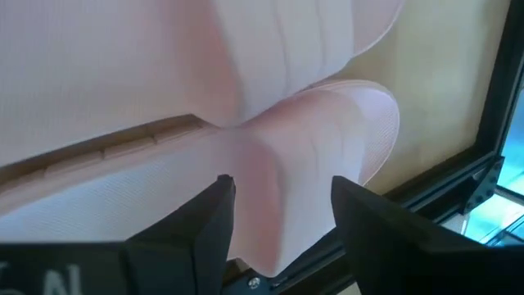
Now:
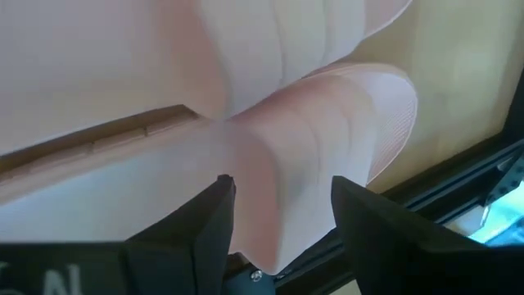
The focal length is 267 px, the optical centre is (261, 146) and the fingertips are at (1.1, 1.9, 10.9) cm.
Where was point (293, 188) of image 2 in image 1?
[293, 190]
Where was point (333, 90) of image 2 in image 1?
[327, 103]
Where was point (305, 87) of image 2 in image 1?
[302, 100]
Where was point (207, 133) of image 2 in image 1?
[214, 140]
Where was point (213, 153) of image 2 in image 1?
[217, 159]
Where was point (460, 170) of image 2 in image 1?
[440, 180]
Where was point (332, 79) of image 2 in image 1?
[325, 93]
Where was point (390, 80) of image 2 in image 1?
[375, 95]
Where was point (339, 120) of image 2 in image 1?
[333, 129]
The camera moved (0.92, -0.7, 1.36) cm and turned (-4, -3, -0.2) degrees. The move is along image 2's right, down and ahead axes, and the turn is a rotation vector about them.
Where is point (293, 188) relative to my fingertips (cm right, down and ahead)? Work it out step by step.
Match in image 1: (293, 190)
Lens distortion: small
With the camera's turn undone = (293, 190) rotated by (4, 3, 0.2) degrees = (307, 171)
Disparity in y = 171 − 188 = -17 px
Pixels from centre = 171 − 146 = 25 px
Depth = (focal length × move down − pixels from centre × move ahead) ÷ disparity = (267 × (-0.7) − 25 × 1.36) ÷ (-17) = (-186.9 − 34) ÷ (-17) = -220.9 ÷ (-17) = 13.0 cm
Right of the camera = (x − centre x) × depth ÷ focal length = (293 − 261) × 13.0 ÷ 267 = 1.6 cm
Down from the camera = (y − centre y) × depth ÷ focal length = (188 − 146) × 13.0 ÷ 267 = 2.0 cm
From the fingertips = (right, down, depth) − fingertips = (1.6, 2.0, 13.0) − (1.1, 1.9, 10.9) = (0.5, 0.1, 2.1) cm
Between the fingers? no
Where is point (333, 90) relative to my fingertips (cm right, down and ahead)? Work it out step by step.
Match in image 1: (327, 103)
Lens distortion: small
With the camera's turn undone = (327, 103) rotated by (4, 3, 0.2) degrees = (343, 83)
Disparity in x = 343 − 333 = 10 px
Pixels from centre = 343 − 261 = 82 px
Depth = (focal length × move right − pixels from centre × move ahead) ÷ disparity = (267 × 0.92 − 82 × 1.36) ÷ 10 = (245.64 − 111.52) ÷ 10 = 134.12 ÷ 10 = 13.4 cm
Right of the camera = (x − centre x) × depth ÷ focal length = (333 − 261) × 13.4 ÷ 267 = 3.6 cm
Down from the camera = (y − centre y) × depth ÷ focal length = (90 − 146) × 13.4 ÷ 267 = -2.8 cm
From the fingertips = (right, down, depth) − fingertips = (3.6, -2.8, 13.4) − (1.1, 1.9, 10.9) = (2.5, -4.7, 2.5) cm
Between the fingers? no
